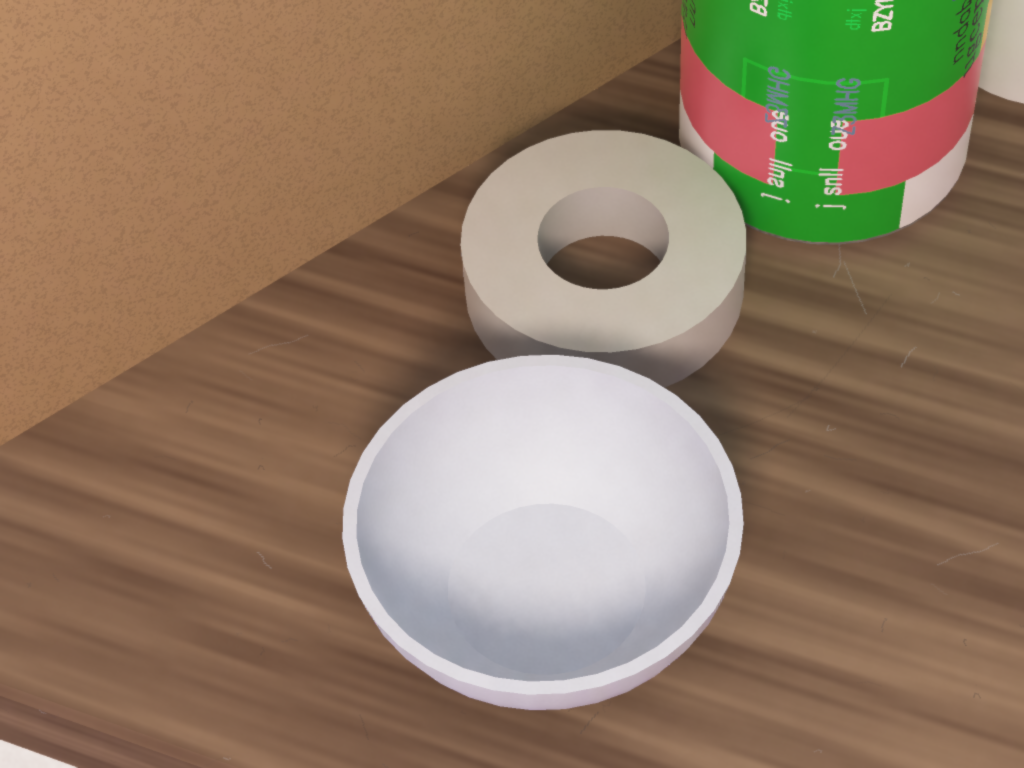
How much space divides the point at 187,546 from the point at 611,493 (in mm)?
99

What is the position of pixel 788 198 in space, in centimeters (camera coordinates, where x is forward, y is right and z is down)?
(58.1, 6.7, -4.5)

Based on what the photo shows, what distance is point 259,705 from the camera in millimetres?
529

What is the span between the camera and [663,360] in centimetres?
56.5

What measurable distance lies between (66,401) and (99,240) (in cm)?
5.1

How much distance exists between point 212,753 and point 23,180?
0.432 feet

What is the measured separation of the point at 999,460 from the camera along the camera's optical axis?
21.97 inches

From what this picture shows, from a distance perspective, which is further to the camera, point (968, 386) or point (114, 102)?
point (968, 386)

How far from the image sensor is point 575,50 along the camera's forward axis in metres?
0.614

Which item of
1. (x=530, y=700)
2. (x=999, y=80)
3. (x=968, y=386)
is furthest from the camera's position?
(x=999, y=80)

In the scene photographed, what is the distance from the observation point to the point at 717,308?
0.565m

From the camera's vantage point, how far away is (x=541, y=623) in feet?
1.750

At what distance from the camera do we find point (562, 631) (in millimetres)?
532

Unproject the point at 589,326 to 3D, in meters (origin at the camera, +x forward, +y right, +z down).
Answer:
(0.562, 0.018, -0.014)

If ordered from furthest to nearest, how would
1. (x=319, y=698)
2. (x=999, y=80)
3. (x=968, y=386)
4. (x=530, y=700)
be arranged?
(x=999, y=80), (x=968, y=386), (x=319, y=698), (x=530, y=700)

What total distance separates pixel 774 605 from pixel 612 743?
0.165ft

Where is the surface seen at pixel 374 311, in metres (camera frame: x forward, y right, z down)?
(0.592, -0.034, -0.018)

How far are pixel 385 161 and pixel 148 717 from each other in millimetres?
154

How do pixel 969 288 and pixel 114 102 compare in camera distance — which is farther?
pixel 969 288

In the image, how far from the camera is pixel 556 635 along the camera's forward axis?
531 mm

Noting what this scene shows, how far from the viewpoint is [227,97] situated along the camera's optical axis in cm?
54.1

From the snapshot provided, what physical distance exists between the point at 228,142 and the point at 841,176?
5.76 inches
